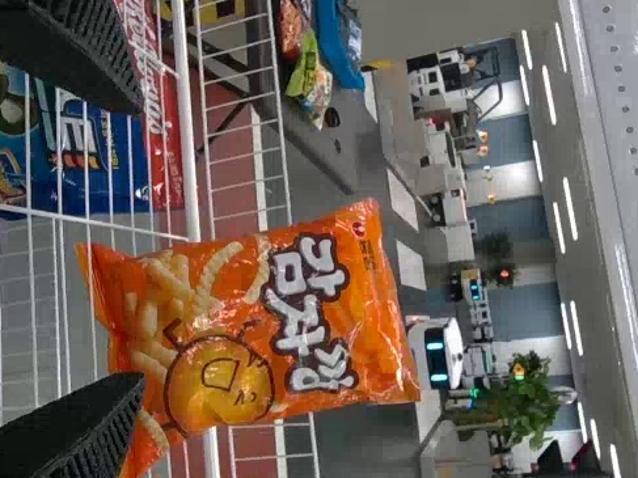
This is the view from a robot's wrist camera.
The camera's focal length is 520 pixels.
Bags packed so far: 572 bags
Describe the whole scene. An orange snack bag with Korean lettering and a cartoon face is near black gripper fingers, in front of white wire racks holding other snack packages. The view is turned sideways, and behind it is a large indoor space with several white machines, some plants and rows of bright ceiling lights.
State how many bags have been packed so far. 572 bags
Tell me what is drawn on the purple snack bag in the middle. The bag is orange, not purple; it shows a smiling cartoon face.
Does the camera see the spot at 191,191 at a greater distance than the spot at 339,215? Yes
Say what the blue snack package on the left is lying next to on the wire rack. A red package with white lettering.
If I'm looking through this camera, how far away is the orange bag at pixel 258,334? Around 14.3 inches
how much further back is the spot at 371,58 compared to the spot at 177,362 Around 84.7 inches
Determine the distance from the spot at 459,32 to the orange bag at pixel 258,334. Around 90.7 inches
